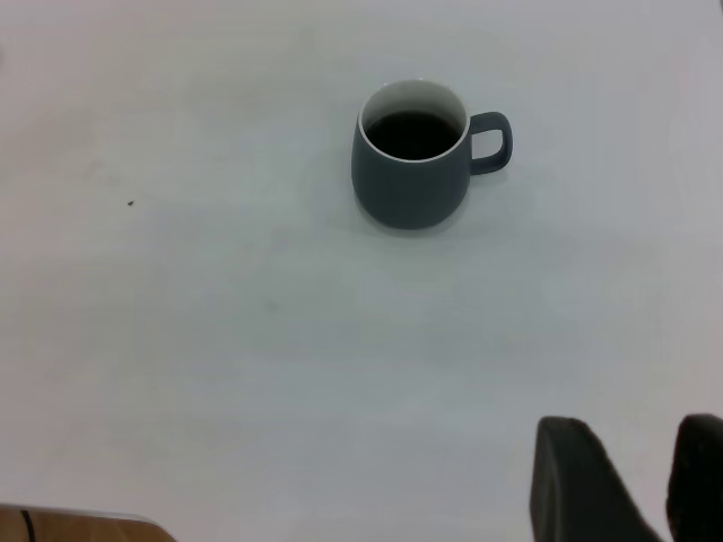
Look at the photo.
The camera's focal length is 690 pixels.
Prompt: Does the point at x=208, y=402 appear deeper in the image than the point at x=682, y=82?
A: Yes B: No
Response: B

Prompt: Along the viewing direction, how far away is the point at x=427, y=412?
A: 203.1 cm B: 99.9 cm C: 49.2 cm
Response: C

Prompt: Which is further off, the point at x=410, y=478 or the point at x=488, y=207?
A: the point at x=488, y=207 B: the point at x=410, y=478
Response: A

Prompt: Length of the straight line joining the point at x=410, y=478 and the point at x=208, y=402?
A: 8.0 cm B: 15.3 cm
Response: B

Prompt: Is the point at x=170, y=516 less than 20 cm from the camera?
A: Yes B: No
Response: B

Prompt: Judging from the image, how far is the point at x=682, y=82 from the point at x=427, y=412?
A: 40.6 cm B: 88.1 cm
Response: A

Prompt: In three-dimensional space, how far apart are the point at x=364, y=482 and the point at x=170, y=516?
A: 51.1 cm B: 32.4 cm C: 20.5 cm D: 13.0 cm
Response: D

